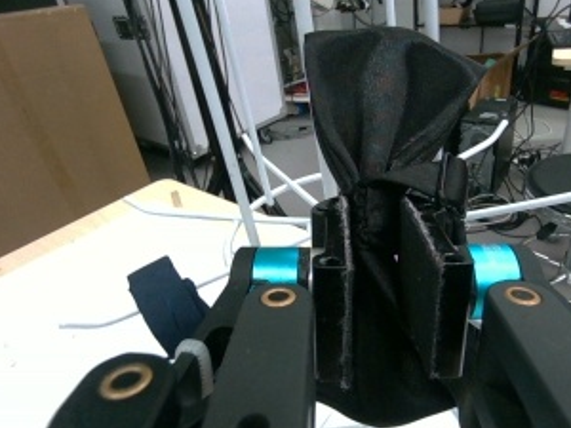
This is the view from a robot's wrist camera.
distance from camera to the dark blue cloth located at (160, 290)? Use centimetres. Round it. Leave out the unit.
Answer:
15
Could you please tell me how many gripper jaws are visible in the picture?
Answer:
There are two gripper jaws visible.
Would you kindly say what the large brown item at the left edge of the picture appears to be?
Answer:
It appears to be a large piece of brown cardboard, possibly the side of a box.
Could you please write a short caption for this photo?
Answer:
A robot gripper holds up a piece of black fabric over a white tabletop in a cluttered workspace.
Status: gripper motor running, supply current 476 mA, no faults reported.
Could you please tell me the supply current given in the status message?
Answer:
The supply current is 476 mA.
